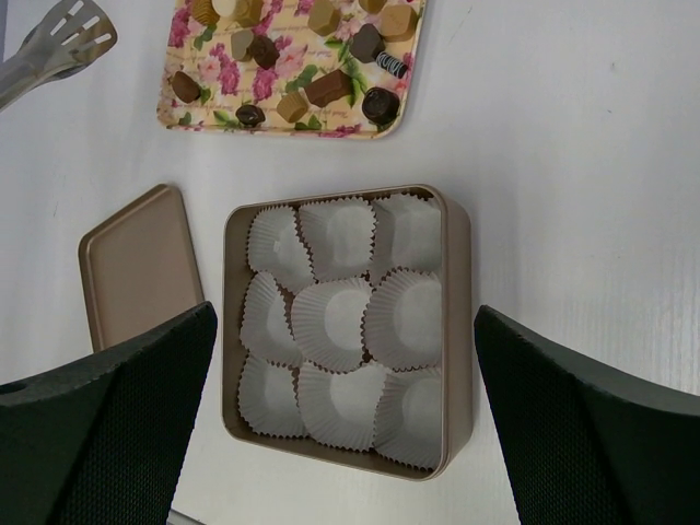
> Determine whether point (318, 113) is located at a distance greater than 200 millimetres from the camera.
yes
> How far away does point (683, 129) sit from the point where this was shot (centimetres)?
approximately 24.4 centimetres
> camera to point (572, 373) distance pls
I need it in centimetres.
approximately 8.6 centimetres
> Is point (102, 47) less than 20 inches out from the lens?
yes
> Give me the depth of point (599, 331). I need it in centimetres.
approximately 25.9 centimetres
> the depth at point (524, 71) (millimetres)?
approximately 289 millimetres
